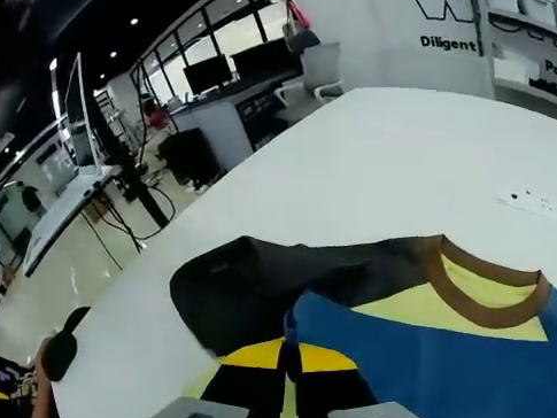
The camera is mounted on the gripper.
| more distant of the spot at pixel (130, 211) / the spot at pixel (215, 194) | the spot at pixel (130, 211) |
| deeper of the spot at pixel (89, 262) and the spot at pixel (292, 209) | the spot at pixel (89, 262) |
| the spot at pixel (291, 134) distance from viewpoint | 547 millimetres |
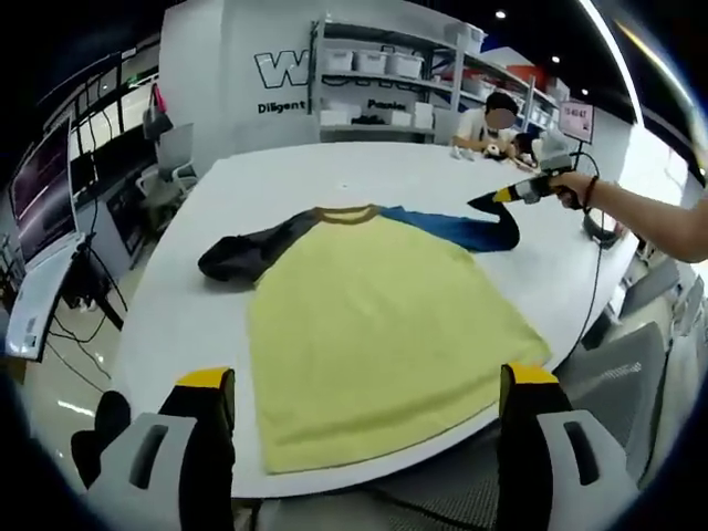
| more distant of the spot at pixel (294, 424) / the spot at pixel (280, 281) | the spot at pixel (280, 281) |
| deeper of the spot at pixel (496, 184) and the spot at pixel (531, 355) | the spot at pixel (496, 184) |
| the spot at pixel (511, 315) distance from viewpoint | 288 millimetres |
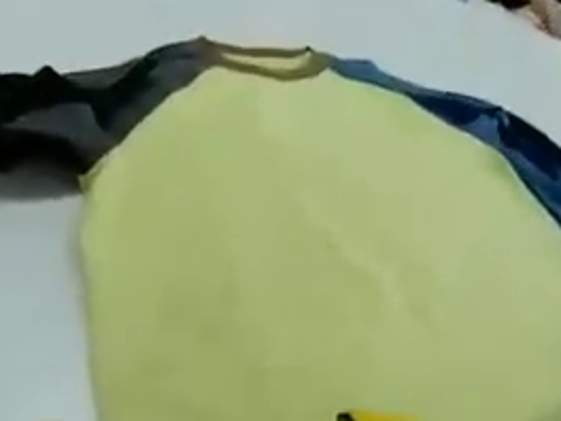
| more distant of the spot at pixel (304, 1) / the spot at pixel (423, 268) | the spot at pixel (304, 1) |
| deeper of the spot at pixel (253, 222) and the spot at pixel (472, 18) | the spot at pixel (472, 18) |
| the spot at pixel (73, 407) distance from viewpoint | 159 millimetres |
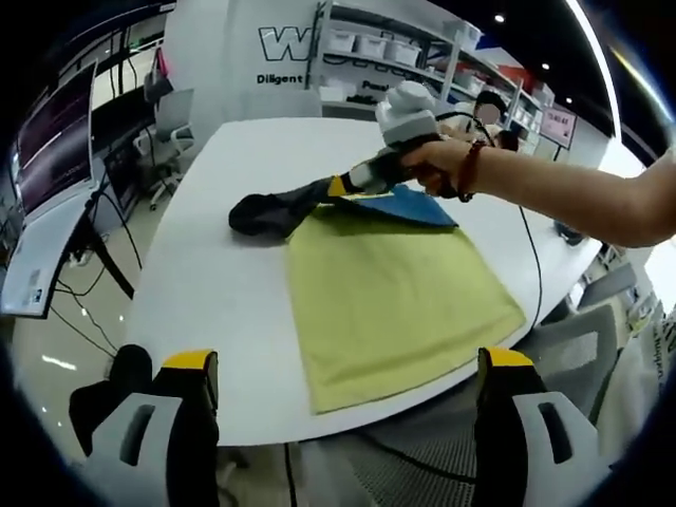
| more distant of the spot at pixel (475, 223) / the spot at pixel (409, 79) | the spot at pixel (409, 79) |
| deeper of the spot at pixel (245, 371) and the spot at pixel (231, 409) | the spot at pixel (245, 371) |
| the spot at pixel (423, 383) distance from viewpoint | 215 millimetres |
